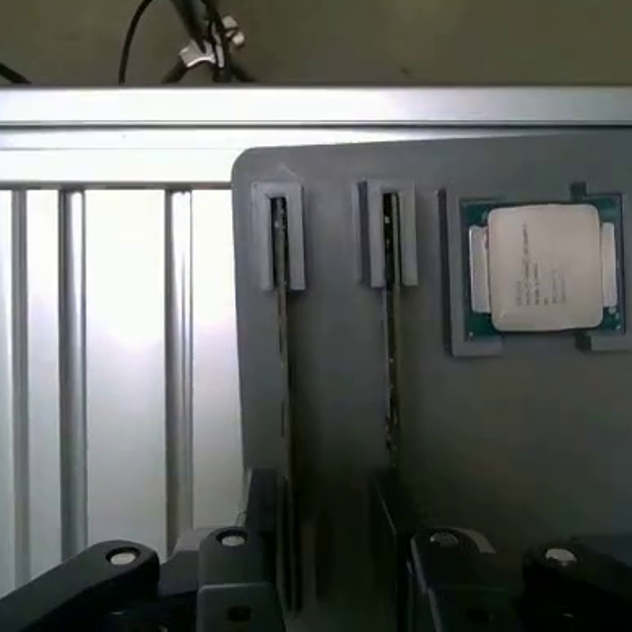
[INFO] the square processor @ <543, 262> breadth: 5 centimetres
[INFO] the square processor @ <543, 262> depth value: 21 centimetres
